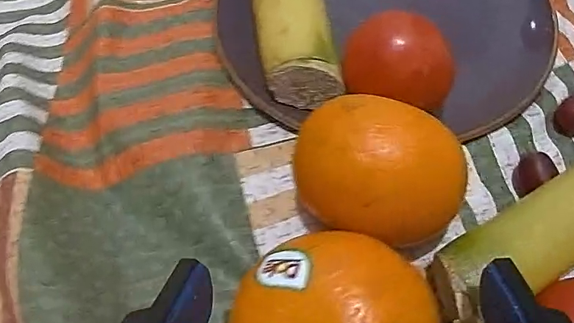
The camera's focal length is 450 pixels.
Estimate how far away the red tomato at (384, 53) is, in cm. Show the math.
True size: about 5.0 cm
Endpoints: (344, 43), (455, 72)
Size in pixels = sqrt((455 - 344)^2 + (72 - 43)^2) = 115 px
Distance from the camera = focal length * true size / size in pixels = 450 * 5.0 / 115 = 19.6 cm
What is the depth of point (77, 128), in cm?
20.4
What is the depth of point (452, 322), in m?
0.141
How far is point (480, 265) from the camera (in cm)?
14.1
